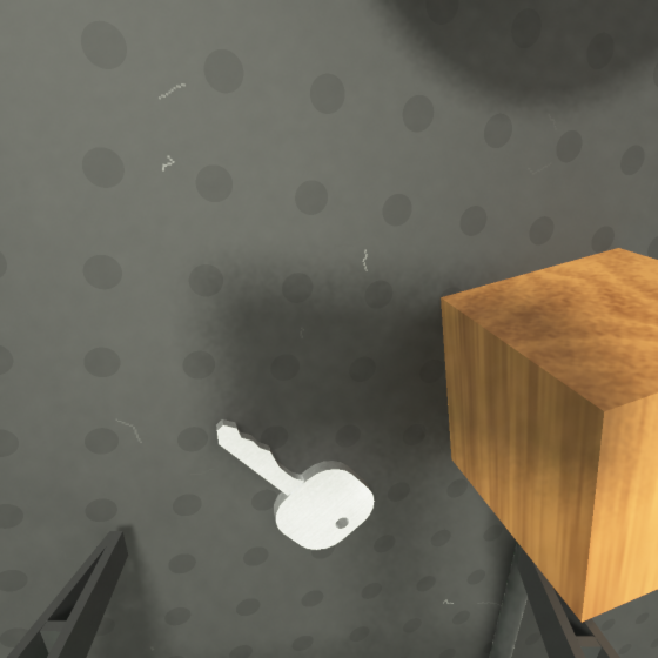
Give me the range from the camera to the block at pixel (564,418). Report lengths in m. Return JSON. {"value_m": 0.084}
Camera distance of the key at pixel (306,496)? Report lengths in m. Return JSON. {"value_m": 0.127}
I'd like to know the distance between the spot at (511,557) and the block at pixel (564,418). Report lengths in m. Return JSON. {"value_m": 0.109}
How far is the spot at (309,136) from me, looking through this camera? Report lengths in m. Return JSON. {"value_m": 0.096}
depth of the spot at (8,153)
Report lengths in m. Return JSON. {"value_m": 0.083}
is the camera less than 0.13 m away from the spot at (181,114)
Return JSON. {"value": true}
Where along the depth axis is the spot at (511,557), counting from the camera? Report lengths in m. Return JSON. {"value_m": 0.169}
